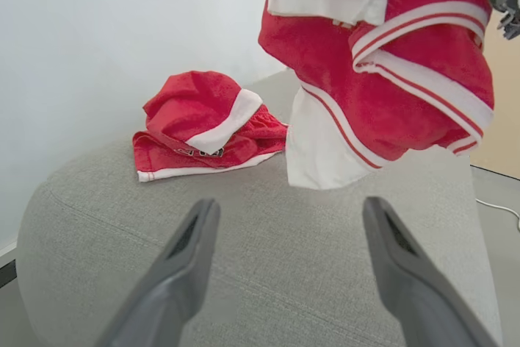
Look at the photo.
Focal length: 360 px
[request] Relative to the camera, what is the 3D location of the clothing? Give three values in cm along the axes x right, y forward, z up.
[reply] (-8.0, 40.2, 5.2)
